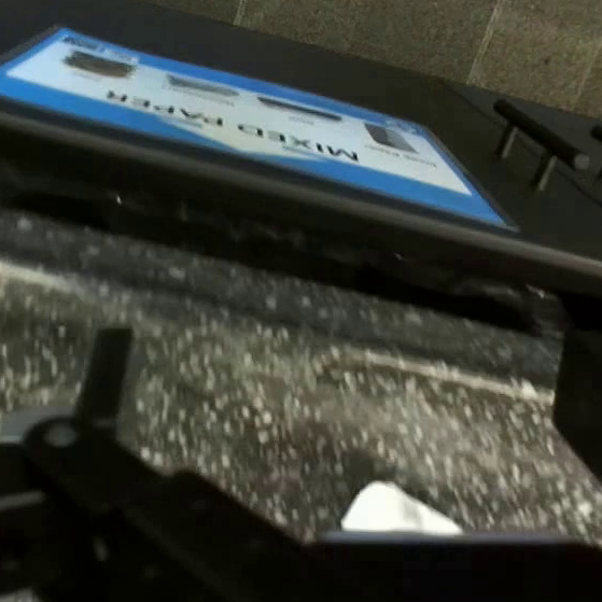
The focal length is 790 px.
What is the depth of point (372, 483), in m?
0.225
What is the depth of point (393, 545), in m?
0.096
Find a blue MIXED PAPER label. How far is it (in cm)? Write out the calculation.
Location: (79, 77)
Edge pixels: (10, 58), (467, 178)
Span in pixels = sqrt((467 - 10)^2 + (178 - 58)^2) = 472 px
Real span: about 27.8 cm
Distance from the camera = focal length * real span / span in pixels = 790 * 27.8 / 472 = 46.5 cm
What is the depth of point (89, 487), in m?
0.102
